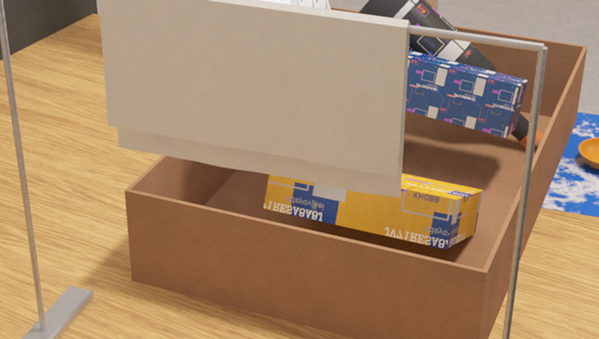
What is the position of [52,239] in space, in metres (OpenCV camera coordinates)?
(-0.298, 0.085, 1.312)

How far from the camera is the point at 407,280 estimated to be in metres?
1.090

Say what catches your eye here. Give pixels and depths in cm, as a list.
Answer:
- box [463,94]: 137.6 cm

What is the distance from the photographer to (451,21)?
3560mm

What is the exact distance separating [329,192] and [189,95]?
31.3 cm

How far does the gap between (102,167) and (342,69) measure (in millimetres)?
672

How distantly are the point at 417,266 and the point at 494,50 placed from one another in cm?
59.8

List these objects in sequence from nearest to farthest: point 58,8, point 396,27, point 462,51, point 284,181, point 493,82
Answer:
1. point 396,27
2. point 284,181
3. point 493,82
4. point 462,51
5. point 58,8

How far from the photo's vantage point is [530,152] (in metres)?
0.854

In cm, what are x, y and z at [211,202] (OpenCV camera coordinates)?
(-11.2, 4.2, 138.3)

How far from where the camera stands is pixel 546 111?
5.243 feet

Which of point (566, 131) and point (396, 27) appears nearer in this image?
point (396, 27)

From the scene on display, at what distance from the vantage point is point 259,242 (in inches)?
44.90

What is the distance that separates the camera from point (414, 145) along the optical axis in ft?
4.990

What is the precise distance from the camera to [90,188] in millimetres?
1417

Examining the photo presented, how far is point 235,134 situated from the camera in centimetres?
93.4

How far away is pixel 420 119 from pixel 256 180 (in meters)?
0.296

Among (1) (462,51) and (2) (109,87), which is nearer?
(2) (109,87)
